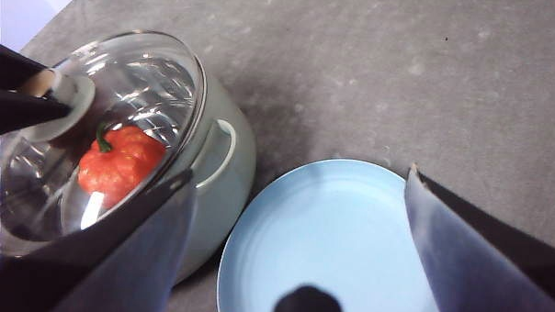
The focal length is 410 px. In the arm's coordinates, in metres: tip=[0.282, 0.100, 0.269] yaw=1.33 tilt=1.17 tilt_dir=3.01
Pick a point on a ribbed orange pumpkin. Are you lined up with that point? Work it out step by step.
Ribbed orange pumpkin: pixel (120, 164)
Going straight down, the gripper lands: below the picture
Error right in the picture ≈ -0.210 m
Error up in the picture ≈ 0.151 m
Picture right, in the arm's axes = (cos(yaw), sin(yaw)) = (cos(1.33), sin(1.33)) = (0.238, 0.971)
Picture up, in the arm's axes = (-sin(yaw), cos(yaw)) = (-0.971, 0.238)
Move = error right * picture right + error up * picture up = -0.210 * (0.238, 0.971) + 0.151 * (-0.971, 0.238) = (-0.197, -0.168) m
Goal = tip + move = (0.282, 0.100) + (-0.197, -0.168) = (0.085, -0.068) m
Length of the move = sqrt((-0.197)^2 + (-0.168)^2) = 0.259 m
Lined up (within 0.02 m)? 0.259 >= 0.02, so no
